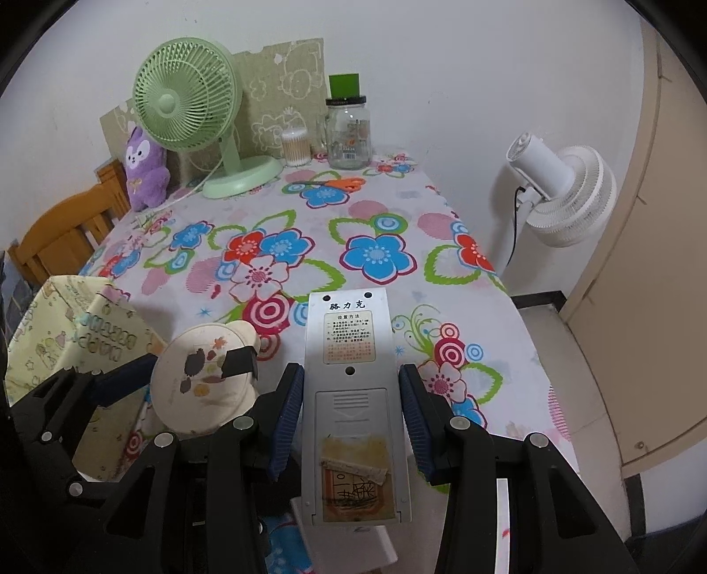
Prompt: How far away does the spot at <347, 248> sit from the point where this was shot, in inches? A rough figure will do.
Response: Estimated at 12 in.

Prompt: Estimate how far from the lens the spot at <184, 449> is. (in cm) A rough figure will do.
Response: Roughly 6 cm from the viewpoint.

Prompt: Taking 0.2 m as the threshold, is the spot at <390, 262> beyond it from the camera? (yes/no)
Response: Yes.

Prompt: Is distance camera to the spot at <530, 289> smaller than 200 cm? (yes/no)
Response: Yes.

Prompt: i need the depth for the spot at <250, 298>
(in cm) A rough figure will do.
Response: 26 cm or so.

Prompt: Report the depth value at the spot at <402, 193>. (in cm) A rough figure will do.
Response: 39 cm, roughly.

